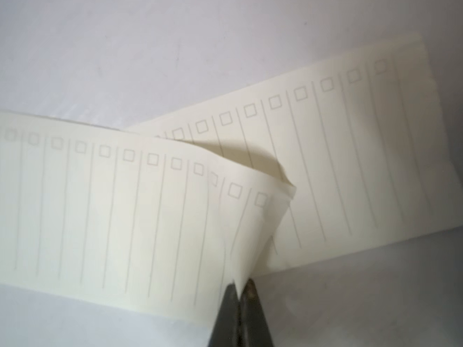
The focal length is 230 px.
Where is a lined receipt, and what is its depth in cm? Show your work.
Location: (128, 221)
Opposite edges: (113, 305), (143, 136)
Apparent size = sqrt((143 - 113)**2 + (305 - 136)**2) = 172 px
Real size ~ 6.8 cm
Distance from the camera = focal length * real size / apparent size = 230 * 6.8 / 172 = 9.1 cm
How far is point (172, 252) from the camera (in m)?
0.099
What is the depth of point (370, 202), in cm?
9.3
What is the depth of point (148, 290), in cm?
9.9
